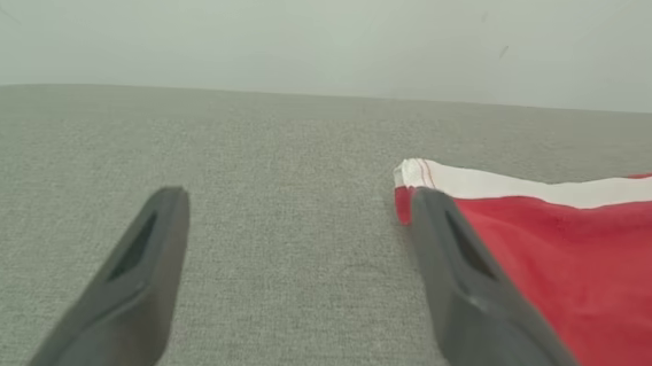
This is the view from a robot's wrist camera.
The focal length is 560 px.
Q1. distance from camera to pixel (282, 224)?
A1. about 12.2 in

Q2. In this picture, how far from the camera is pixel (250, 247)?
A2. about 11.5 in

Q3. How far into the scene is pixel (494, 226), counting from the camera?
A3. about 11.0 in

Q4. Pixel (334, 225) vs pixel (107, 345): how much deeper into the scene is the first?
A4. about 9.4 in

Q5. I want to know how far pixel (215, 216) is from the camera.
A5. about 12.3 in

